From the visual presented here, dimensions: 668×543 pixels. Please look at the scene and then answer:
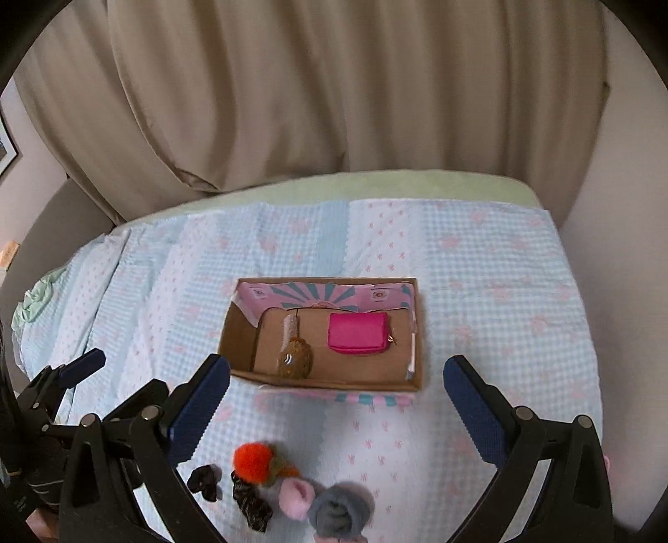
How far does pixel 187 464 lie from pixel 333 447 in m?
0.306

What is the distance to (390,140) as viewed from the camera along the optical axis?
0.672 m

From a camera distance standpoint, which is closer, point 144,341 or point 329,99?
point 144,341

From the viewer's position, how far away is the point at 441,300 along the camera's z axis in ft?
1.442

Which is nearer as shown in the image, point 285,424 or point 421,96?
point 285,424

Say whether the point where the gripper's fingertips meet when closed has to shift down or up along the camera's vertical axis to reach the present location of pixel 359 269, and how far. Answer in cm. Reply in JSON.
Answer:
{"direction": "up", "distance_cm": 6.3}

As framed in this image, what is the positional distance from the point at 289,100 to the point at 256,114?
0.102 metres

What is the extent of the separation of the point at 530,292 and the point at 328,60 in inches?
28.00

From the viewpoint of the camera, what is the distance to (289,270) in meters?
0.548

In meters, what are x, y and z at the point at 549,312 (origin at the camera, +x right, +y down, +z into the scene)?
(0.414, 0.057, 0.369)

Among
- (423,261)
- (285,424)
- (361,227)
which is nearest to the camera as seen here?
(285,424)

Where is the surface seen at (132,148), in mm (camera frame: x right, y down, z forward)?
(-712, -476, 605)

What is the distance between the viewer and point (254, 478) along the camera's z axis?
301 mm

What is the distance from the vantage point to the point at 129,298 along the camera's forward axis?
24.80 inches

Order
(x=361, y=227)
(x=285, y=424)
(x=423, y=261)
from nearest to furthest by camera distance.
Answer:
(x=285, y=424) < (x=423, y=261) < (x=361, y=227)

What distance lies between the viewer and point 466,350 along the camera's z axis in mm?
384

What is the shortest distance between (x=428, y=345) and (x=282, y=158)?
64.7cm

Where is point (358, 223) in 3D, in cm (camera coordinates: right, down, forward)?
(5.5, -13.5, 57.7)

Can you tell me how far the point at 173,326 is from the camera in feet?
1.757

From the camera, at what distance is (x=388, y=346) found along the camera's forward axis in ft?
1.366

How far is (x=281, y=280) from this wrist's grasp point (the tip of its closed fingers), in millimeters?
307

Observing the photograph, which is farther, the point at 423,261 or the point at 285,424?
the point at 423,261

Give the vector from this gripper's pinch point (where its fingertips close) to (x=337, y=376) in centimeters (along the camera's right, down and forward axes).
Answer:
(0.4, 11.7, 27.6)

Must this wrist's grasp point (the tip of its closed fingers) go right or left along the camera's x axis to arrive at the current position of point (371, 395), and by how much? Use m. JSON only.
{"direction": "right", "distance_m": 0.056}

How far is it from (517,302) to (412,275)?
0.719ft

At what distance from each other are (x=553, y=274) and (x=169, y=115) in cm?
106.5

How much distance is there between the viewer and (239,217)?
0.680m
